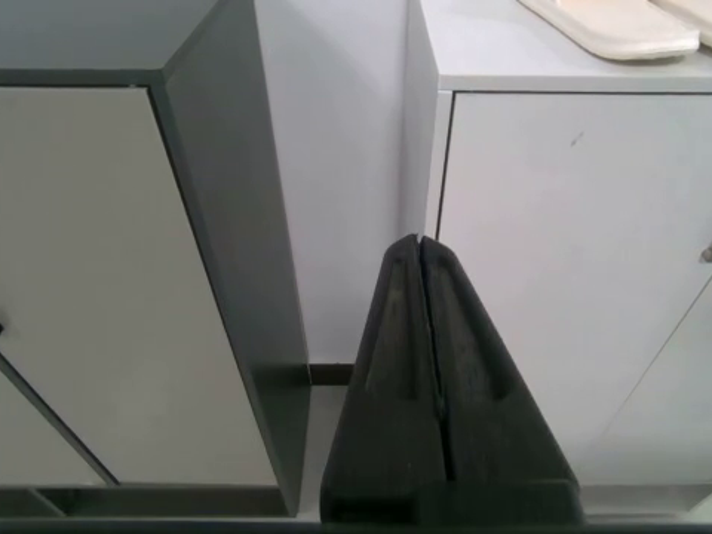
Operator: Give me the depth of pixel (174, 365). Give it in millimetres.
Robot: 422
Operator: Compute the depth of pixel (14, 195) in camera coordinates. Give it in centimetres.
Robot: 30.5
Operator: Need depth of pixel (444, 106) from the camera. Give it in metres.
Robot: 0.266
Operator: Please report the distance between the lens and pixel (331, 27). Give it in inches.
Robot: 17.6
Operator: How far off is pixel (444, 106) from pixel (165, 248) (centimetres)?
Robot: 20.4
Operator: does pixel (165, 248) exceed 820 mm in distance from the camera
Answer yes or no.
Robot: No
